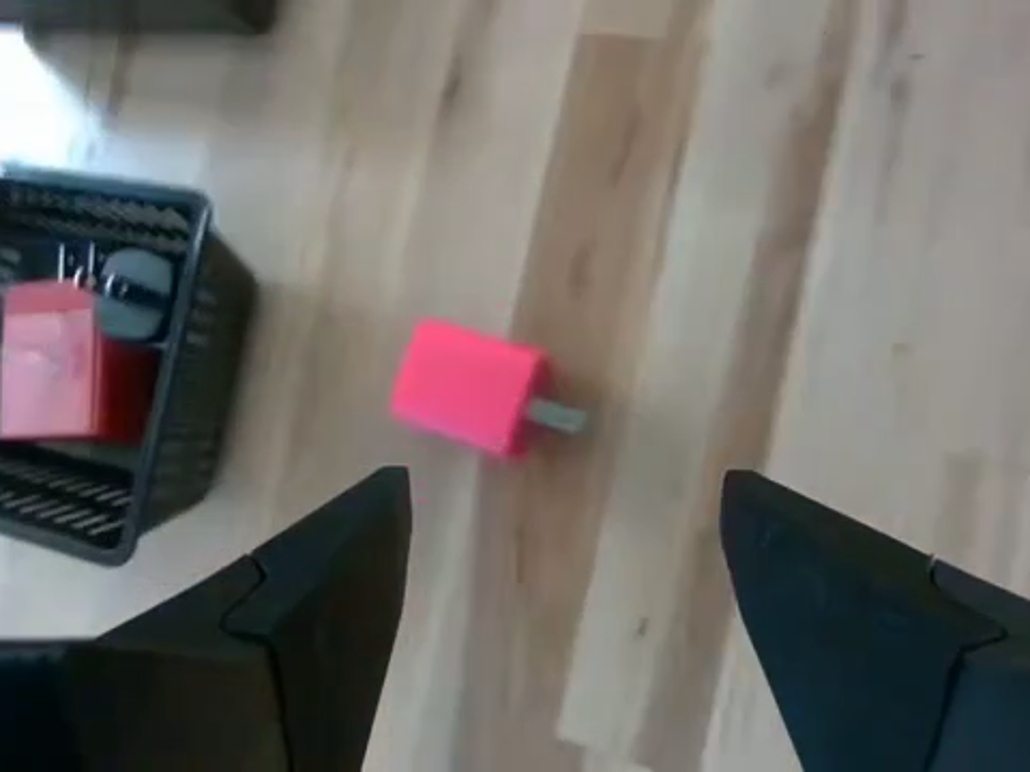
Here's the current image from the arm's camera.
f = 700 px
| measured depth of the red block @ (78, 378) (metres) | 0.237 |
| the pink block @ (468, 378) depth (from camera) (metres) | 0.203 |
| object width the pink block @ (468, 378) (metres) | 0.038 |
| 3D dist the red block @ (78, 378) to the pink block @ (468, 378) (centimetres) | 14.0 |
